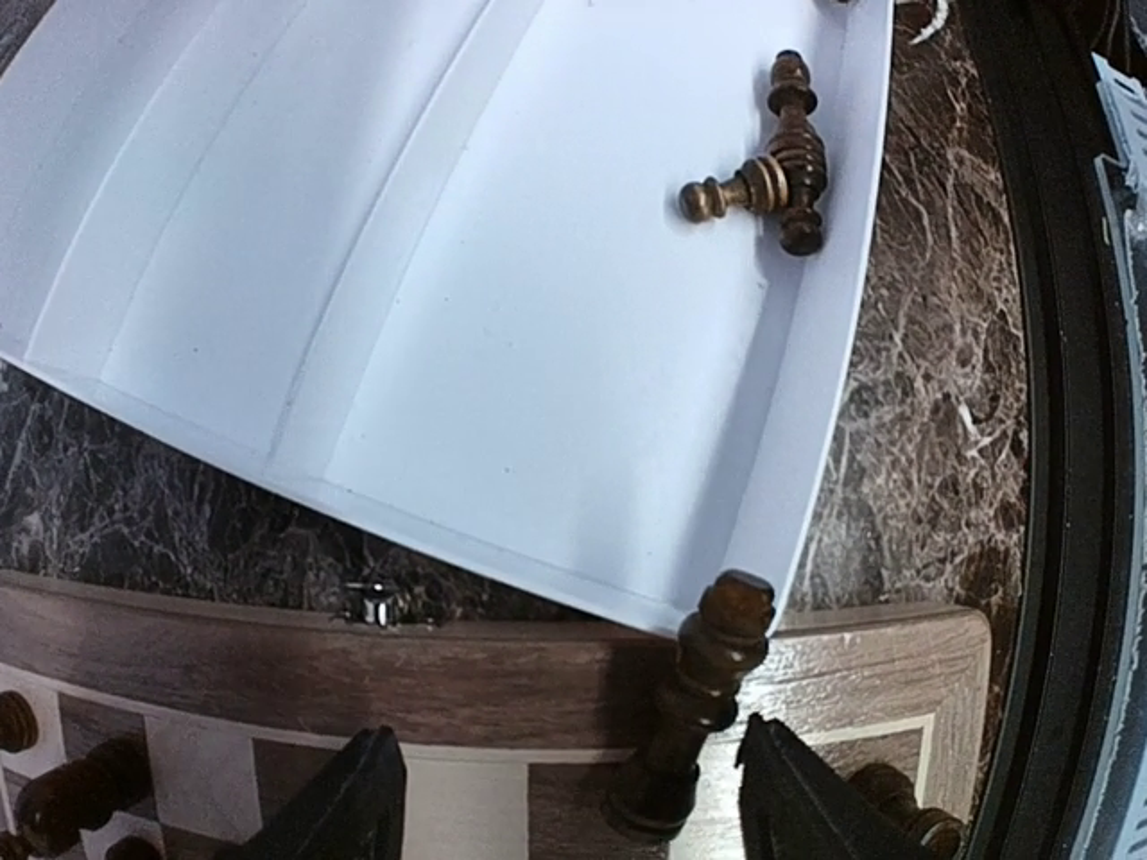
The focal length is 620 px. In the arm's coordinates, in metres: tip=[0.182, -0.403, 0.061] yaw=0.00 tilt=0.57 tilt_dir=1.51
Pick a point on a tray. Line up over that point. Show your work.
Tray: at (361, 249)
Where the gripper would land: (567, 717)
Gap right in the image ≈ -0.052 m
Gap up in the image ≈ 0.109 m
Image right, in the arm's axes = (cos(yaw), sin(yaw)) = (cos(0.00), sin(0.00)) = (1.000, 0.000)
Image up, in the arm's axes = (-sin(yaw), cos(yaw)) = (0.000, 1.000)
Move = gap right · image right + gap up · image up = -0.052 · (1.000, 0.000) + 0.109 · (0.000, 1.000) = (-0.052, 0.109) m
Target = tip + move = (0.182, -0.403) + (-0.052, 0.109) = (0.130, -0.294) m
Distance to move = √((-0.052)² + 0.109²) = 0.121 m
Already lined up (within 0.02 m)? 0.121 ≥ 0.02, so no
